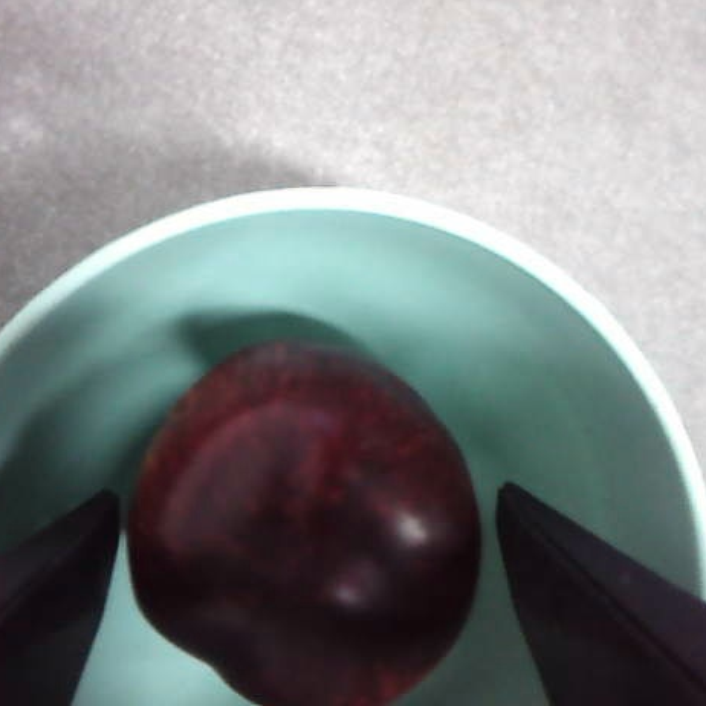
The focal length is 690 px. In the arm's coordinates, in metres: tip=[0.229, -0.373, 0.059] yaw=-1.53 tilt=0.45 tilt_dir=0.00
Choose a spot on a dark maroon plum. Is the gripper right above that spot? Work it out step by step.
Dark maroon plum: pixel (300, 529)
Spot straight below the gripper: (316, 506)
Gap right in the picture ≈ -0.003 m
Gap up in the picture ≈ 0.000 m
Picture right, in the arm's axes = (cos(yaw), sin(yaw)) = (cos(-1.53), sin(-1.53)) = (0.041, -0.999)
Picture up, in the arm's axes = (-sin(yaw), cos(yaw)) = (0.999, 0.041)
Move = gap right × picture right + gap up × picture up = -0.003 × (0.041, -0.999) + 0.000 × (0.999, 0.041) = (0.000, 0.003) m
Target = tip + move = (0.229, -0.373) + (0.000, 0.003) = (0.229, -0.370) m
Length of the move = √(0.000² + 0.003²) = 0.003 m
Lined up (within 0.02 m)? 0.003 < 0.02, so yes
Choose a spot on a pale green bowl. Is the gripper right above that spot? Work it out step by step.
Pale green bowl: pixel (315, 204)
Spot straight below the gripper: (316, 506)
Gap right in the picture ≈ 0.000 m
Gap up in the picture ≈ 0.048 m
Picture right, in the arm's axes = (cos(yaw), sin(yaw)) = (cos(-1.53), sin(-1.53)) = (0.041, -0.999)
Picture up, in the arm's axes = (-sin(yaw), cos(yaw)) = (0.999, 0.041)
Move = gap right × picture right + gap up × picture up = 0.000 × (0.041, -0.999) + 0.048 × (0.999, 0.041) = (0.048, 0.002) m
Target = tip + move = (0.229, -0.373) + (0.048, 0.002) = (0.277, -0.371) m
Length of the move = √(0.048² + 0.002²) = 0.048 m
Lined up (within 0.02 m)? 0.048 ≥ 0.02, so no
